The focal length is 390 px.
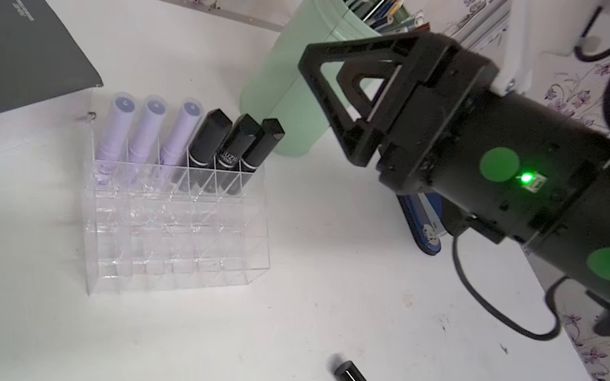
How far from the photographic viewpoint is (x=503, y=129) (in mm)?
217

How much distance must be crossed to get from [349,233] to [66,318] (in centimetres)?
32.3

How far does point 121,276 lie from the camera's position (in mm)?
280

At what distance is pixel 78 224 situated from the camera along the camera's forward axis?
0.915 feet

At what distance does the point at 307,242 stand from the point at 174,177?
6.88 inches

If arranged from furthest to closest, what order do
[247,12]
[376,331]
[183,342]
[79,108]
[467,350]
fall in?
1. [247,12]
2. [467,350]
3. [376,331]
4. [79,108]
5. [183,342]

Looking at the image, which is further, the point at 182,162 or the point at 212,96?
the point at 212,96

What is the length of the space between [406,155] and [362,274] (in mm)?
259

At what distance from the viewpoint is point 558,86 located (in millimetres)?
796

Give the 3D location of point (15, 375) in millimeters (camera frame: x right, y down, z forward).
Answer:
(-184, 110, 203)

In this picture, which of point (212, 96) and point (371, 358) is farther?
point (212, 96)

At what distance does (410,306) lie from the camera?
0.477m

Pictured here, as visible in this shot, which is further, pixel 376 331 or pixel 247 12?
pixel 247 12

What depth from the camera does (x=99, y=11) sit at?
16.18 inches

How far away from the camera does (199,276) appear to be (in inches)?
12.73

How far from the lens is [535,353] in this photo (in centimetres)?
58.3

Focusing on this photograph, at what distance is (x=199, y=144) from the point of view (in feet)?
0.949

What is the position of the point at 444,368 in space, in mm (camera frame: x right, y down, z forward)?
(148, 186, 460)

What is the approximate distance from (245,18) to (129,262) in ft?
1.463

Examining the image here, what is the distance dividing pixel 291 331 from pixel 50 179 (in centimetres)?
24.5

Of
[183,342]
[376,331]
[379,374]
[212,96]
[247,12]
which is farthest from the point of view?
[247,12]

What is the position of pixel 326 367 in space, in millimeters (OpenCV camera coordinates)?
(19, 155, 361)

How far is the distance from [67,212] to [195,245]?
0.111 meters
